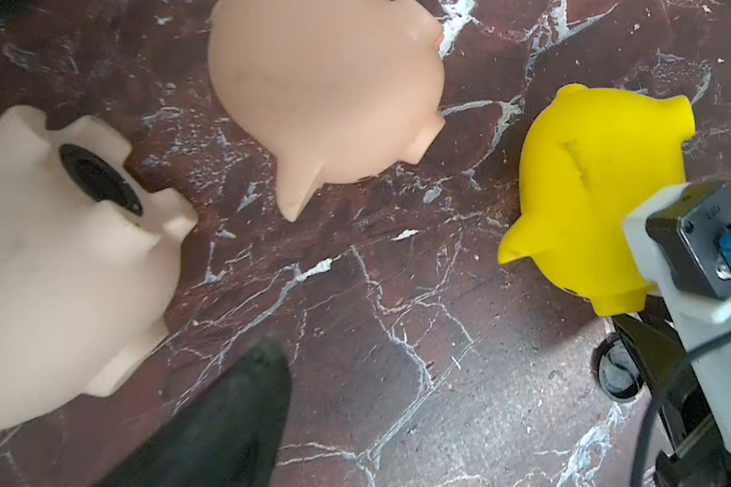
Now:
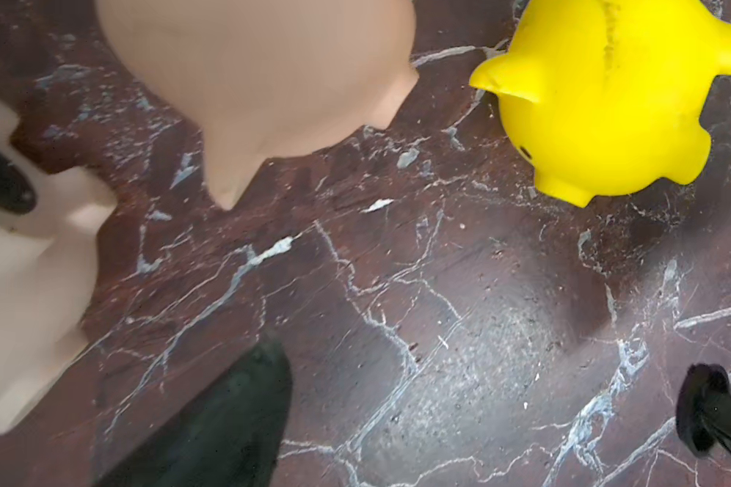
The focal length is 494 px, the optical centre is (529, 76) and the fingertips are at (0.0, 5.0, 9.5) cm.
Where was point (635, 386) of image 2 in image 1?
[632, 420]
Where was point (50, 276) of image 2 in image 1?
[152, 269]
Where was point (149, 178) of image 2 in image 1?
[221, 202]
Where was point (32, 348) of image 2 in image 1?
[131, 329]
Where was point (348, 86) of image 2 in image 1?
[386, 130]
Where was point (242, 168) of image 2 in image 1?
[302, 191]
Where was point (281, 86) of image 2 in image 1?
[335, 128]
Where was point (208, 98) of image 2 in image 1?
[281, 134]
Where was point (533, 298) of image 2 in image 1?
[538, 328]
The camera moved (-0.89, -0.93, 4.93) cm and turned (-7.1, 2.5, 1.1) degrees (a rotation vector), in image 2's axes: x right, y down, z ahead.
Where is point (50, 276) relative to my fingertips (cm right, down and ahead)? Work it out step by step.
In image 1: (152, 269)
Lens distortion: small
Without the rotation = (152, 269) rotated by (7.1, -2.5, -1.1) degrees = (136, 214)
Shift in x = 136 - 50 = 86 px
Pixels from centre = 136 - 529 = -393 px
Depth = (focal length · move right - pixels from centre · move ahead) / shift = (494 · (-0.89) - (-393) · 4.93) / 86 = (-439.66 - (-1937.49)) / 86 = 1497.83 / 86 = 17.4 cm
Right of the camera ≈ -17.0 cm
Down from the camera ≈ 6.6 cm
Offset = (right, down, depth) - fingertips = (-17.0, 6.6, 17.4) - (0.0, 5.0, 9.5) = (-17.0, 1.6, 7.9) cm
Is that point where the fingertips would close? no
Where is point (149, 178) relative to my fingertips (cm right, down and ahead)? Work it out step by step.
In image 1: (221, 202)
Lens distortion: small
Without the rotation = (221, 202) rotated by (7.1, -2.5, -1.1) degrees = (200, 147)
Shift in x = 200 - 149 = 51 px
Pixels from centre = 200 - 529 = -329 px
Depth = (focal length · move right - pixels from centre · move ahead) / shift = (494 · (-0.89) - (-329) · 4.93) / 51 = (-439.66 - (-1621.97)) / 51 = 1182.31 / 51 = 23.2 cm
Right of the camera ≈ -17.9 cm
Down from the camera ≈ 4.5 cm
Offset = (right, down, depth) - fingertips = (-17.9, 4.5, 23.2) - (0.0, 5.0, 9.5) = (-17.9, -0.5, 13.7) cm
Is that point where the fingertips would close? no
